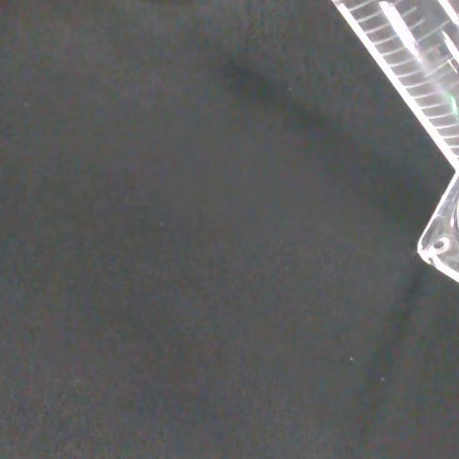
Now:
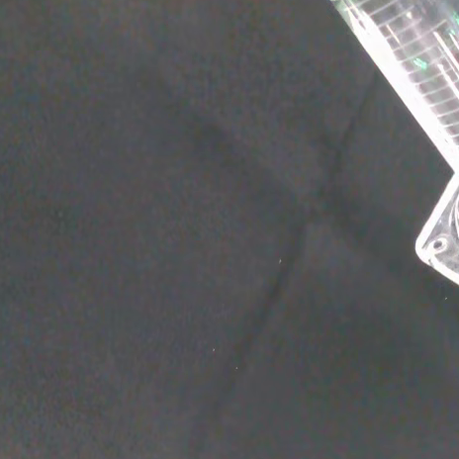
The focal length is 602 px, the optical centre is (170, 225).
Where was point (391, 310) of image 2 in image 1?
out of view
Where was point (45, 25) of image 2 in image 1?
[123, 35]
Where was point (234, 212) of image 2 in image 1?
[354, 202]
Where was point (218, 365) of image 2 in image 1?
[359, 376]
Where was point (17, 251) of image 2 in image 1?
[120, 266]
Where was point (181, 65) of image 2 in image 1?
[271, 53]
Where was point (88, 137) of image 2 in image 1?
[180, 141]
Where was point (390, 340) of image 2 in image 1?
out of view
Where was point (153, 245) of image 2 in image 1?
[265, 247]
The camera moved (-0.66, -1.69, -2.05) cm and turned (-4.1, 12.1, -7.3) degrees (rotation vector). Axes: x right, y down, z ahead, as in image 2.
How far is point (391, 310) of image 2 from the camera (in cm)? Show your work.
Match in image 1: out of view, so can't triangulate
Estimated depth ~ 35.8 cm
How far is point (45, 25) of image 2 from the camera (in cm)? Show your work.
Match in image 1: (123, 35)
Lens distortion: small
Without the rotation = (123, 35) rotated by (4.1, -12.1, 7.3) degrees = (18, -35)
Shift in y = -35 - 25 = -60 px
Pixels from centre = -35 - 225 = -260 px
Depth = (focal length * move down - pixels from centre * move ahead) / shift = (602 * (-1.69) - (-260) * (-2.05)) / (-60) = (-1017.38 - 533) / (-60) = -1550.38 / (-60) = 25.8 cm
